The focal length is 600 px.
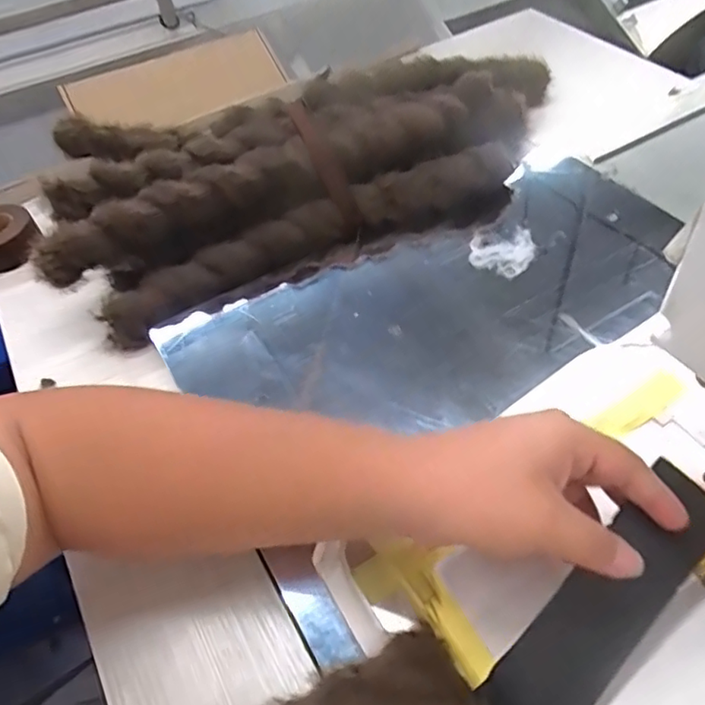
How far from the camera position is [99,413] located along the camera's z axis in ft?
1.151

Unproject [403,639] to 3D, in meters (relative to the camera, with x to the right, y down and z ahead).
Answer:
(0.028, 0.157, 0.330)

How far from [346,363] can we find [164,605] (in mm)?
212

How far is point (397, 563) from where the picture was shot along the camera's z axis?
36.7 cm

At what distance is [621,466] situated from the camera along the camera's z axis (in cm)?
31.7

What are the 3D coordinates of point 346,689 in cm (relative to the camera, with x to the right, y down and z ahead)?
(-0.3, 17.8, 31.8)

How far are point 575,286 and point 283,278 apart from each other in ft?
0.850

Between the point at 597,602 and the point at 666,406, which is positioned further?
the point at 666,406

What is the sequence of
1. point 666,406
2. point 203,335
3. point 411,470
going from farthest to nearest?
point 203,335 > point 666,406 > point 411,470

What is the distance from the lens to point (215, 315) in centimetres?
52.7

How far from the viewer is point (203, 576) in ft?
1.231

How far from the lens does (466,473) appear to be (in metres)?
0.282

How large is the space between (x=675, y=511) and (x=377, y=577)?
172 mm

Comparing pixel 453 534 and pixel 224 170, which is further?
pixel 224 170

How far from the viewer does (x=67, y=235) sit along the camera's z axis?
518 mm

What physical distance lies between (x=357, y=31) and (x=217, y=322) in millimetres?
883

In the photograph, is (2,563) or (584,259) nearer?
(2,563)

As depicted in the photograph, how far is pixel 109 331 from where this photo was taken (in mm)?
525

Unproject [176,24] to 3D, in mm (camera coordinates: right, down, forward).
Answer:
(-289, -539, 988)

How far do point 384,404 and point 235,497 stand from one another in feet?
0.462

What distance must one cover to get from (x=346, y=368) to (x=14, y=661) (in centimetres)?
46.1

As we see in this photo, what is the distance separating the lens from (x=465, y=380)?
457mm

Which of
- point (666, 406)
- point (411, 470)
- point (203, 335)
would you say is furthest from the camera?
point (203, 335)
